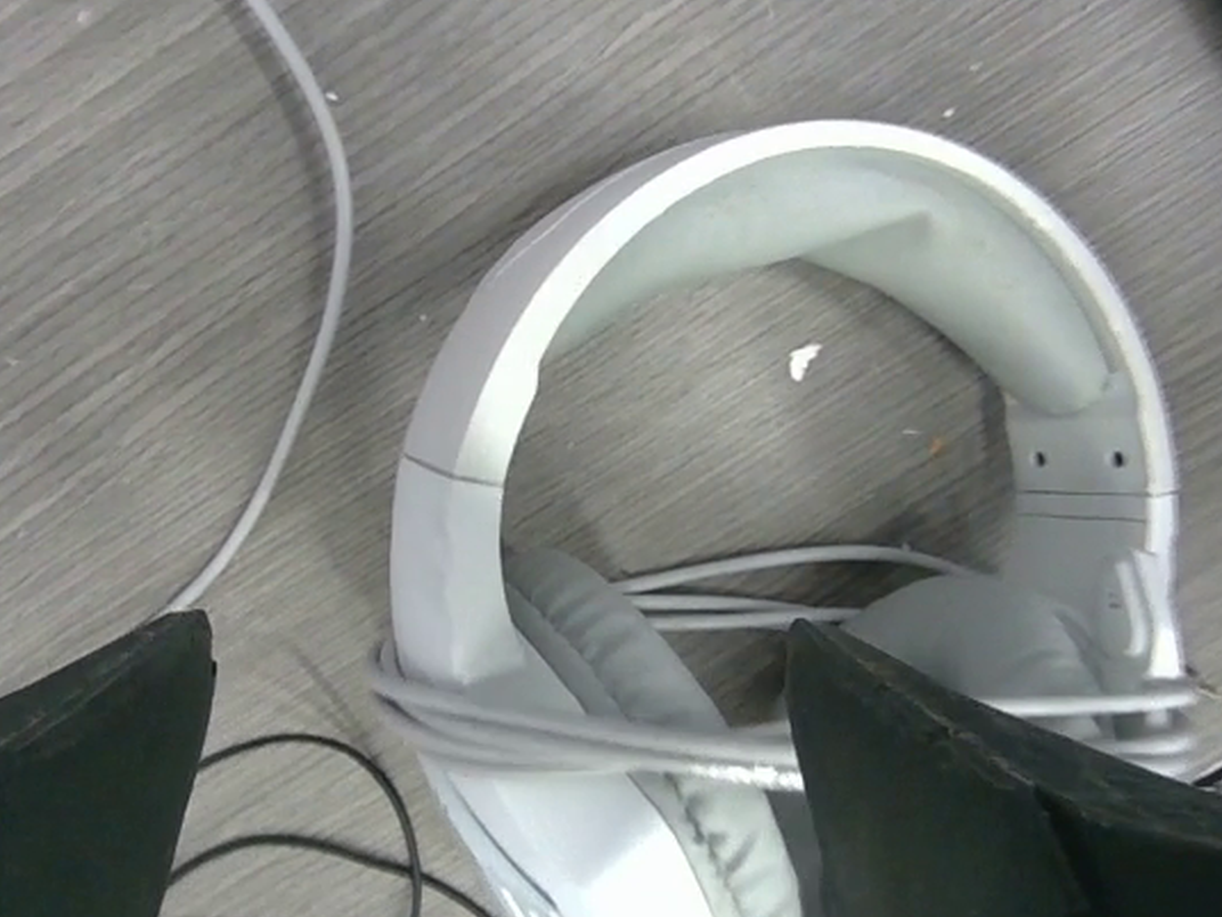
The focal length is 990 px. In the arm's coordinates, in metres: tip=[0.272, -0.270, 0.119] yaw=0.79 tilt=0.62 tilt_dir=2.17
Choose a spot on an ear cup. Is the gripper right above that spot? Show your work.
Ear cup: at (589, 633)
Where the gripper would land: (477, 574)
Offset right in the picture ~ 0.023 m
Offset up in the picture ~ -0.017 m
Picture right, in the arm's axes = (cos(yaw), sin(yaw)) = (cos(0.79), sin(0.79)) = (0.704, 0.710)
Picture up, in the arm's axes = (-sin(yaw), cos(yaw)) = (-0.710, 0.704)
Move = offset right * picture right + offset up * picture up = 0.023 * (0.704, 0.710) + (-0.017) * (-0.710, 0.704) = (0.028, 0.004) m
New position = tip + move = (0.272, -0.270) + (0.028, 0.004) = (0.300, -0.266) m
Distance to move = sqrt(0.028**2 + 0.004**2) = 0.028 m
Lined up (within 0.02 m)? 0.028 >= 0.02, so no
